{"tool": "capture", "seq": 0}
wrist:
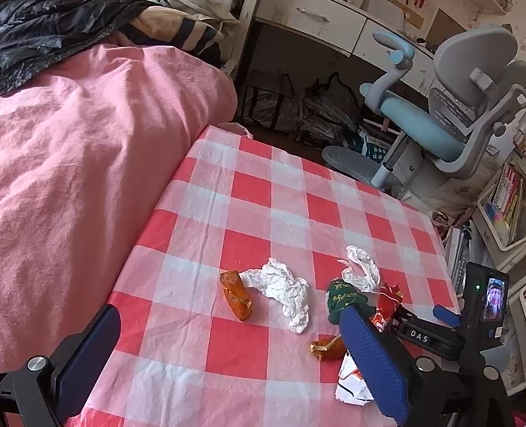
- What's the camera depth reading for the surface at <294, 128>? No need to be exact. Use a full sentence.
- In camera coordinates, the surface at <294, 128> has a depth of 1408 mm.
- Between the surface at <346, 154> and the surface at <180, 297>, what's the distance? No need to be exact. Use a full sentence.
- The distance from the surface at <346, 154> to the surface at <180, 297> is 1066 mm.
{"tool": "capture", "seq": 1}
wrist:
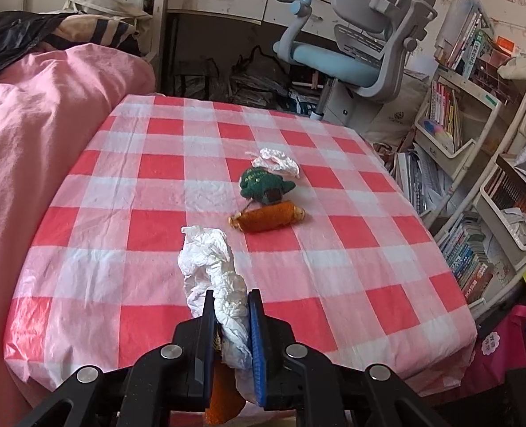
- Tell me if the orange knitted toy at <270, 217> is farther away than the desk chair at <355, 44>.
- No
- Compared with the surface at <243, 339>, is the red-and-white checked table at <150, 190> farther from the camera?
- Yes
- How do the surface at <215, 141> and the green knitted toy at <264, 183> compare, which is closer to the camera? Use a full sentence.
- Checking the surface at <215, 141> against the green knitted toy at <264, 183>, the one with less depth is the green knitted toy at <264, 183>.
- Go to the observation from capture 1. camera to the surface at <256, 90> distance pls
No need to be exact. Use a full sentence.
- Measured from the camera, the surface at <256, 90> is 1433 mm away.
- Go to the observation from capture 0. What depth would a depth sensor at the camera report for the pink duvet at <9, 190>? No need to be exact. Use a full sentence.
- Relative to the camera, the pink duvet at <9, 190> sits at a depth of 176 mm.
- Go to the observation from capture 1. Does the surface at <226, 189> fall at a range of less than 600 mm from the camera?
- Yes
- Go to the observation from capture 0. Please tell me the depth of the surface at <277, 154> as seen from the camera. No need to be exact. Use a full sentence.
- From where the picture was taken, the surface at <277, 154> is about 456 mm away.
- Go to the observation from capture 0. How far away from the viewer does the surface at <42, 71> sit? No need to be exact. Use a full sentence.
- In camera coordinates, the surface at <42, 71> has a depth of 301 mm.
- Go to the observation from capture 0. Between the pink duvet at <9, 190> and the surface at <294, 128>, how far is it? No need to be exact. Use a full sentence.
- The straight-line distance between the surface at <294, 128> and the pink duvet at <9, 190> is 1367 mm.
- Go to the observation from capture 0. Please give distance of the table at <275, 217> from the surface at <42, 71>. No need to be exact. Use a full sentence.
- As the crow flies, the table at <275, 217> to the surface at <42, 71> is 456 mm.
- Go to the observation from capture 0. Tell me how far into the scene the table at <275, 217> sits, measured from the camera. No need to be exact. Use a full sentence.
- Seen from the camera, the table at <275, 217> lies at a depth of 354 mm.
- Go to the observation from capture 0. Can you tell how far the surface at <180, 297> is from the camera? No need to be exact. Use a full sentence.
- The depth of the surface at <180, 297> is 234 mm.
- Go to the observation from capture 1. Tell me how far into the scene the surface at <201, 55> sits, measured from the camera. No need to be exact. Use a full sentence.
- The image puts the surface at <201, 55> at a depth of 1443 mm.
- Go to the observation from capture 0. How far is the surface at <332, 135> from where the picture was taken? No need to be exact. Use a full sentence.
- Relative to the camera, the surface at <332, 135> sits at a depth of 1410 mm.
